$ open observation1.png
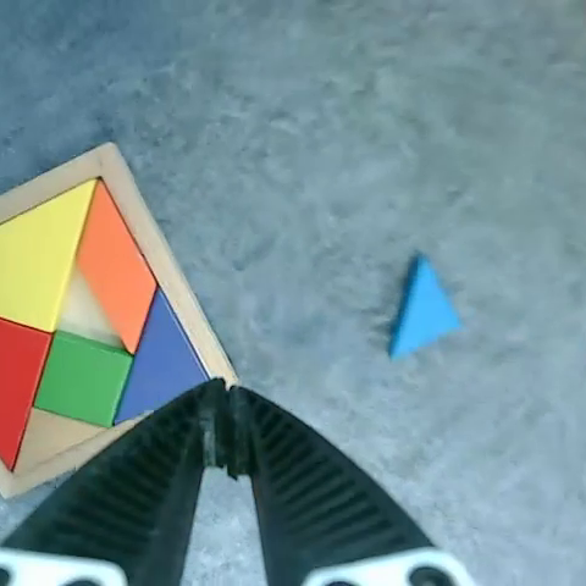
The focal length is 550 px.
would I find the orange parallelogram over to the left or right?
left

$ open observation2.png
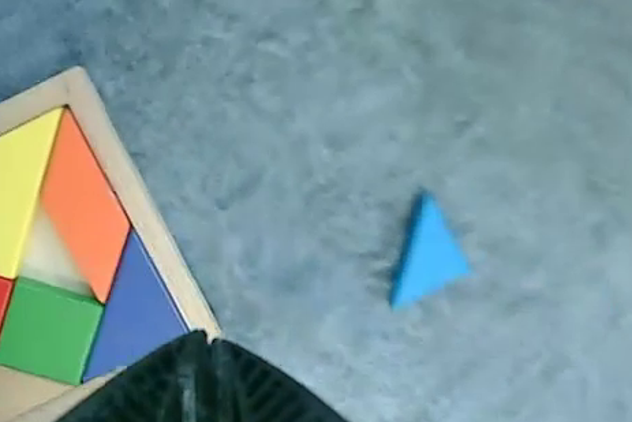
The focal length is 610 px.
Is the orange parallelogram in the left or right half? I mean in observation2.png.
left

